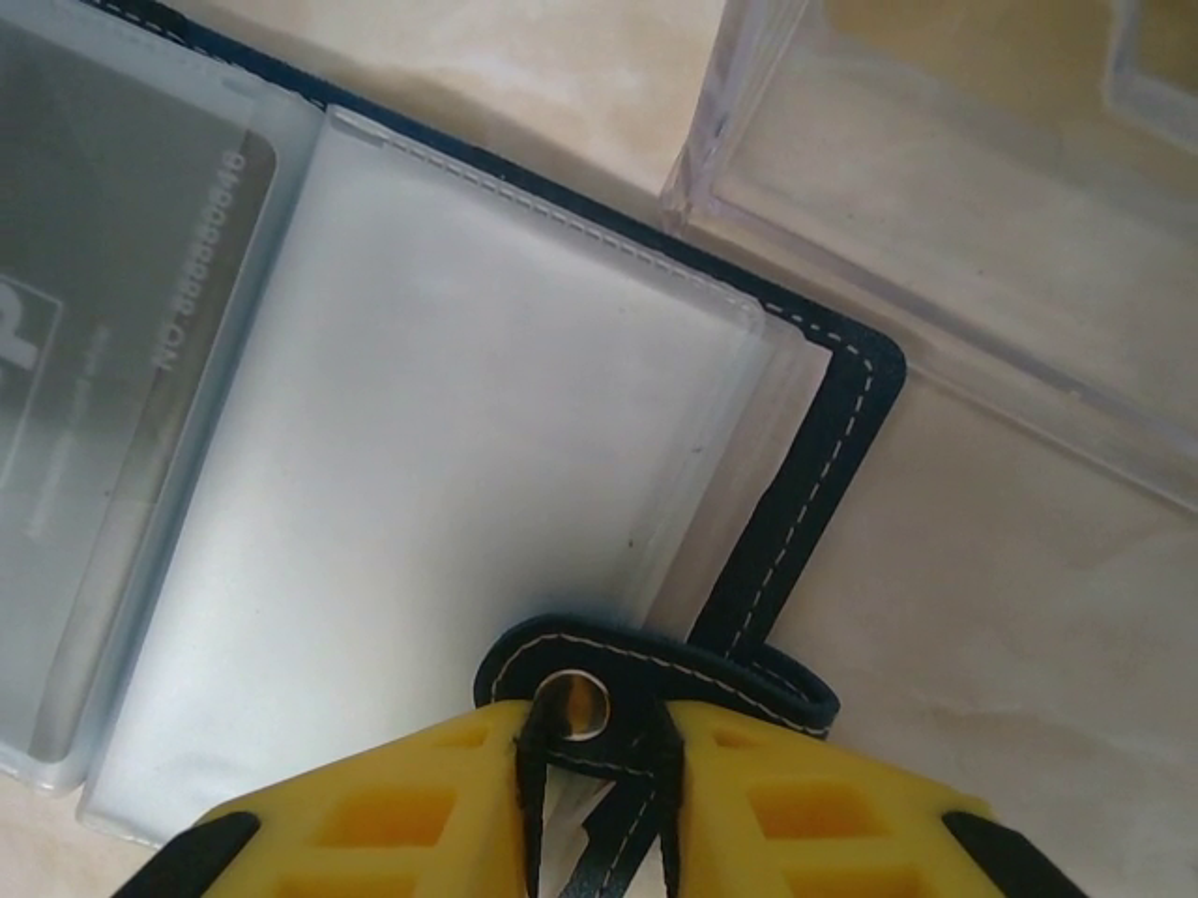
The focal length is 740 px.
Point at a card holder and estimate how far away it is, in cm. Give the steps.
Pixel: (510, 406)
Edges: (187, 418), (892, 400)
Apparent size = √((892 − 187)² + (418 − 400)²) = 705 px
Actual size ≈ 8.7 cm
Distance = focal length × actual size ÷ apparent size = 740 × 8.7 ÷ 705 = 9.1 cm
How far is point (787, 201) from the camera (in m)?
0.09
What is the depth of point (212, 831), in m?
0.06
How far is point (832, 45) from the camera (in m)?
0.09
